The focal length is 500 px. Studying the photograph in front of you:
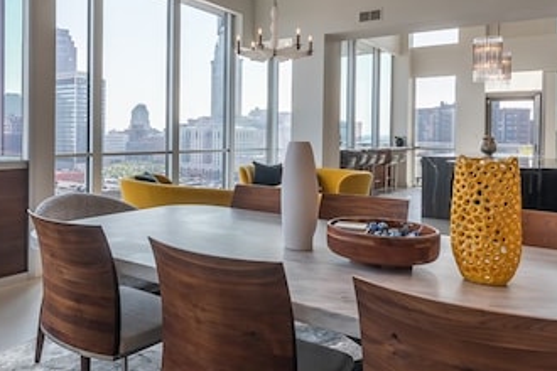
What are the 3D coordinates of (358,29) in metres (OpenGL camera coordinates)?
(1.15, 2.33, -7.54)

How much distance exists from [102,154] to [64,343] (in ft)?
13.7

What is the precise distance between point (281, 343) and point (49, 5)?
3.60m

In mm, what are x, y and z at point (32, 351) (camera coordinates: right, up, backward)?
(-1366, -921, -2691)

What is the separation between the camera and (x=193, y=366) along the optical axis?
4.89ft

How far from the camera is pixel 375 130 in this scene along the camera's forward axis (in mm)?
12050

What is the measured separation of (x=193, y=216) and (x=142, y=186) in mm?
2082

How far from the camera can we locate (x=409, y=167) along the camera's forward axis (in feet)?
42.0

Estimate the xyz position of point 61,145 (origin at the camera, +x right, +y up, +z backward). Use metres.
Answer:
(-2.39, 0.43, -5.19)

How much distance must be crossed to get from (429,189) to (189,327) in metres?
4.93

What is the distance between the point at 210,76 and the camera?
7530 millimetres

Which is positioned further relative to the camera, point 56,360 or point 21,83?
point 21,83

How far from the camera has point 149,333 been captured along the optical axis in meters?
1.88

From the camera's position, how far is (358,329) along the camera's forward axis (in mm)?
1362

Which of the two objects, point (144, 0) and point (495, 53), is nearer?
point (144, 0)

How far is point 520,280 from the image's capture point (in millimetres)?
1709

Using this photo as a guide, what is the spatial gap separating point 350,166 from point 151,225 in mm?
7515

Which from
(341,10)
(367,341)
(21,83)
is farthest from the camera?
(341,10)

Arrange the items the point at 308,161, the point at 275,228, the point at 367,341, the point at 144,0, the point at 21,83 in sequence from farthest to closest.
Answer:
1. the point at 144,0
2. the point at 21,83
3. the point at 275,228
4. the point at 308,161
5. the point at 367,341

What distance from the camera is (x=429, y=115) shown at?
12.8m

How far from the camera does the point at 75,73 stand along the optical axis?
5.26 meters

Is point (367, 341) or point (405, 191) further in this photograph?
point (405, 191)

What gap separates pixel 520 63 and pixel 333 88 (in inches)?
223
